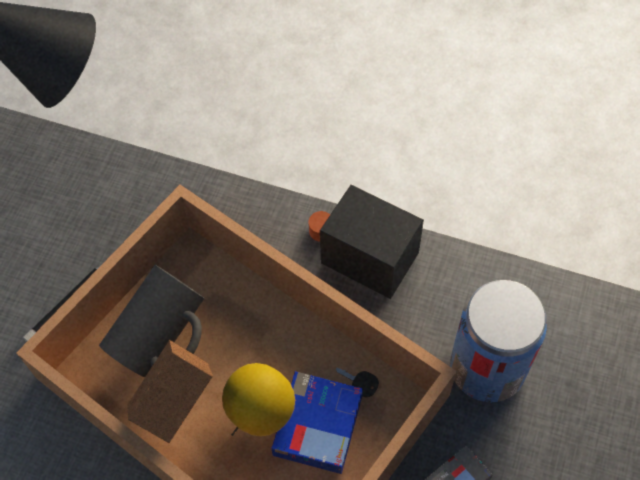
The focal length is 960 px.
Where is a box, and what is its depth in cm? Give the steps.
Pixel: (319, 423)
Endpoints: (305, 464), (328, 380)
Size in the image = √((328 - 305)² + (464 - 380)²) = 87 px
Actual size ≈ 9.2 cm
Depth = focal length × actual size / size in the image = 960 × 9.2 / 87 = 101.5 cm
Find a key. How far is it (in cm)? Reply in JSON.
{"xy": [362, 381], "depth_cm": 105.8}
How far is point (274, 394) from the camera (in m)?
0.962
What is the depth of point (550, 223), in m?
1.937
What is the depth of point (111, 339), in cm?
101.0
